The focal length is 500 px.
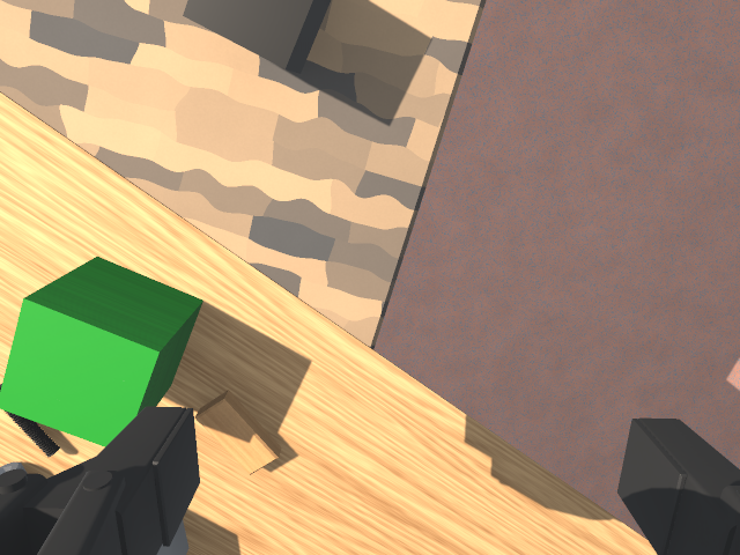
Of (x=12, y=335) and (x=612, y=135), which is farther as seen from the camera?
(x=612, y=135)

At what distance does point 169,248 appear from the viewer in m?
0.20

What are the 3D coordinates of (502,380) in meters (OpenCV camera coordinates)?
(0.280, 0.219, 1.067)

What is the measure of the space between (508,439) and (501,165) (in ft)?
1.97

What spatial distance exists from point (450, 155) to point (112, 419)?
821mm

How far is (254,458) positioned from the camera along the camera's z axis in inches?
8.65

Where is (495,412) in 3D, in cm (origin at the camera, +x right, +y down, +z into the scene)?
(27.2, 29.2, 109.3)

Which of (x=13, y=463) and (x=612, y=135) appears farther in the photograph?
(x=612, y=135)

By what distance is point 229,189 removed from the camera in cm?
18.9

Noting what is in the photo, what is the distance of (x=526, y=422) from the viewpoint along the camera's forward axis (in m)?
1.10

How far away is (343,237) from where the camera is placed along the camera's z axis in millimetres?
195

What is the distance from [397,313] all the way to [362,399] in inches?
31.55

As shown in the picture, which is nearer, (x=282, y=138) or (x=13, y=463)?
(x=282, y=138)

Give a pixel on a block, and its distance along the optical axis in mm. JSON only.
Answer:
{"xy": [238, 433], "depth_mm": 215}

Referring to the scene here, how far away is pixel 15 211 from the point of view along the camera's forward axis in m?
0.19

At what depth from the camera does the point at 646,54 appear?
0.85 metres

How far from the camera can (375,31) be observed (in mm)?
171

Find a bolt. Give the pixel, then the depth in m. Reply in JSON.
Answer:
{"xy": [35, 434], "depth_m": 0.219}

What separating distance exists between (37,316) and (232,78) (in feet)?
0.33
